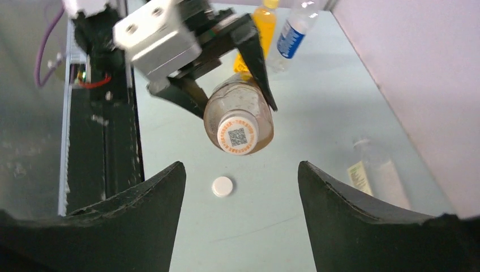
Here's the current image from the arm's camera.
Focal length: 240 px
Relative to the gripper's fingertips, what are the x, y and z of the bottle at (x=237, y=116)? Camera axes x forward, y left, z up; units m.
Answer:
(0.018, 0.002, 0.031)
